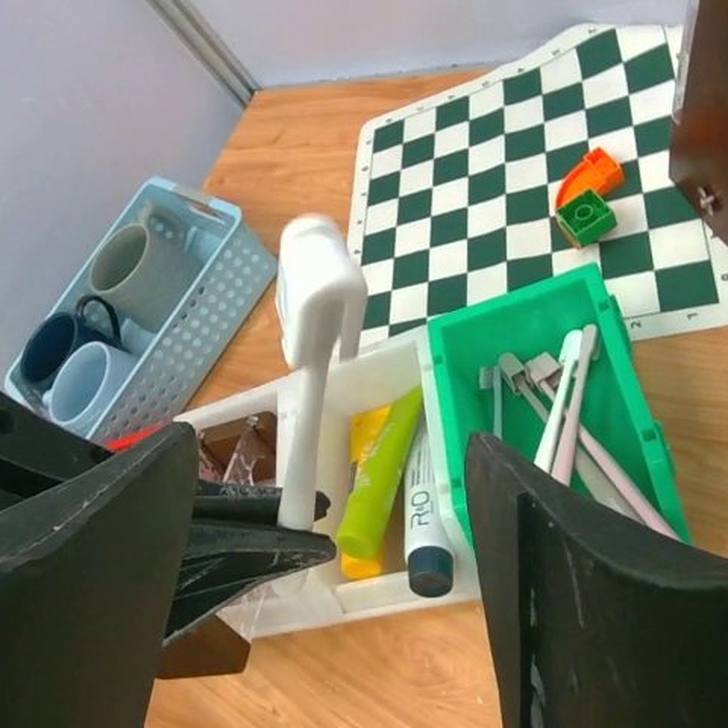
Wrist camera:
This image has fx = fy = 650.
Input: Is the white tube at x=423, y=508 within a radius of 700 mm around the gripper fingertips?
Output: yes
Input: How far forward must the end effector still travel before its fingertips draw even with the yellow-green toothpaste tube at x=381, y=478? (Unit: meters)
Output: 0.141
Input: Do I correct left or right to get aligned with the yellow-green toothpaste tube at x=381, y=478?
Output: right
